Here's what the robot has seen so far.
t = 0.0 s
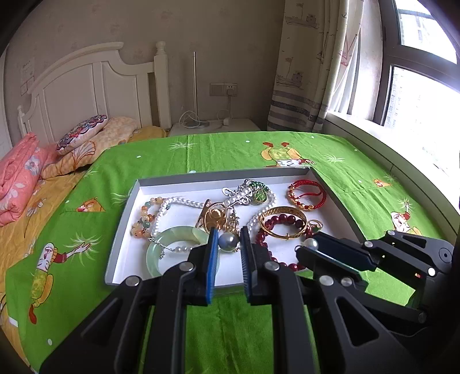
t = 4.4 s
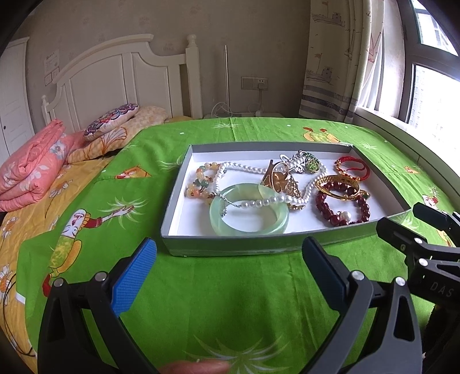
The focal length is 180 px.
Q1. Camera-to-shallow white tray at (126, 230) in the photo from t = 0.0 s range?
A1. approximately 7.6 inches

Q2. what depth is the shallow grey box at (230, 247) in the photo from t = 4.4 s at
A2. approximately 5.5 inches

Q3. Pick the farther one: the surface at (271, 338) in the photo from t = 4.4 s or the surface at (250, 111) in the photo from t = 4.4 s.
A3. the surface at (250, 111) in the photo from t = 4.4 s

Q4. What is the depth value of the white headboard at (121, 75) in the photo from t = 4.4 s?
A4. approximately 33.3 inches

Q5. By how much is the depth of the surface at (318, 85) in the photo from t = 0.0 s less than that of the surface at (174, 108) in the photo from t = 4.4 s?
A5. 18.4 inches

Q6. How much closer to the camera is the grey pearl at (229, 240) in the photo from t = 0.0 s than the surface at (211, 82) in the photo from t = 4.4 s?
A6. 33.9 inches

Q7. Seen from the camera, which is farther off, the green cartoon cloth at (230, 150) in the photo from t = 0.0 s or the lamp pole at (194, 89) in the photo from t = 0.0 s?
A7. the lamp pole

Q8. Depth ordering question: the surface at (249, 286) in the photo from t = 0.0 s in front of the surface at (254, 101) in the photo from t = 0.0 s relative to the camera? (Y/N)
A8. Y

